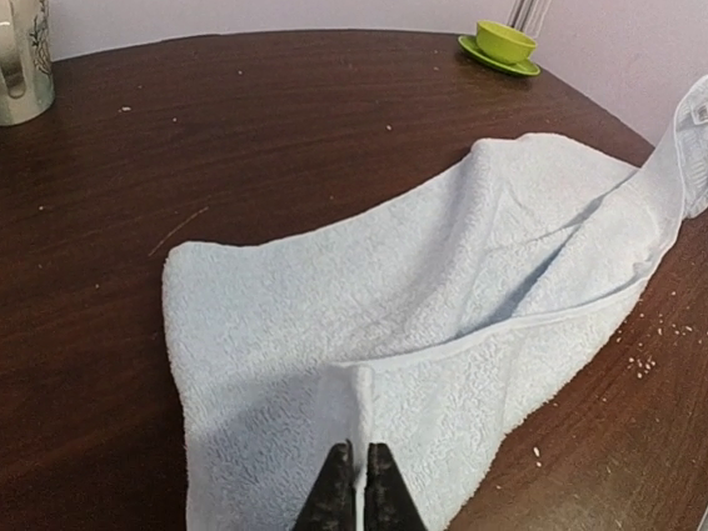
Which of the gripper's sides, right or left, faces the printed mug from the wrist camera's view?
Left.
If the camera turned toward the printed mug and badly overshot, from which edge of the view would the printed mug leave, left or right?
Right.
